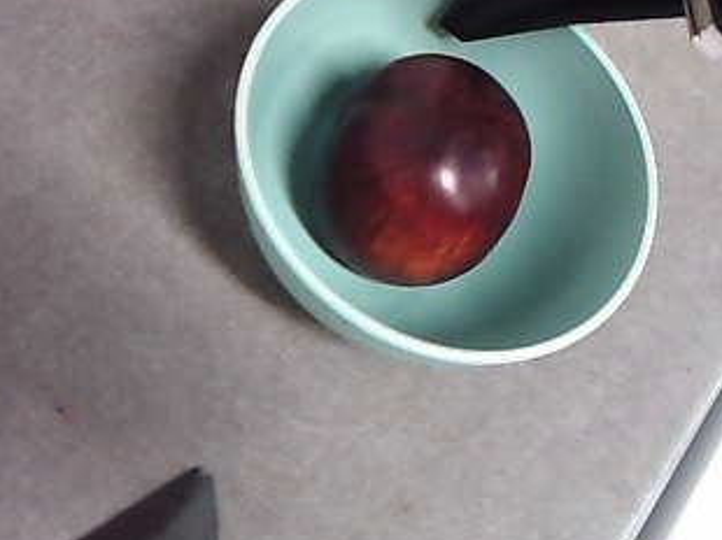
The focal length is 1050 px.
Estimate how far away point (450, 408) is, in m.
0.316
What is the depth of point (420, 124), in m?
0.284
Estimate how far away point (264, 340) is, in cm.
29.9
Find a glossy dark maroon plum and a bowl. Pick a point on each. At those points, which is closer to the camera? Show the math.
Glossy dark maroon plum: at (432, 157), depth ≈ 28.2 cm
Bowl: at (564, 261), depth ≈ 31.1 cm
Comparison: 28.2 < 31.1
Closer: glossy dark maroon plum
